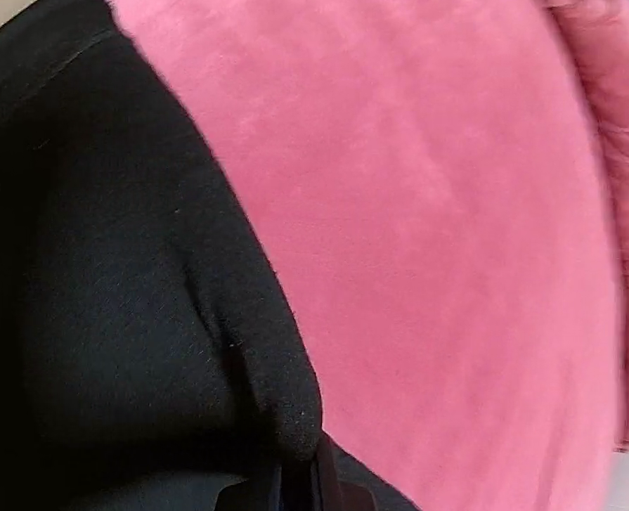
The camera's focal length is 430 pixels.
distance pixel (229,361) and pixel (461,25)
(Unit: m)
around 0.29 m
distance pixel (615,423) and pixel (452,85)
(Unit: m)
around 1.22 m
distance pixel (425,461) and pixel (495,3)
(Unit: m)
around 0.41 m
Which of pixel (495,3) or pixel (257,288) is the shorter distance from the camera?
pixel (257,288)
Let me know the depth of pixel (615,423). (Unit: m)
around 0.97 m
So how far away from us is pixel (425,461) in this picture, in m?
around 0.19 m
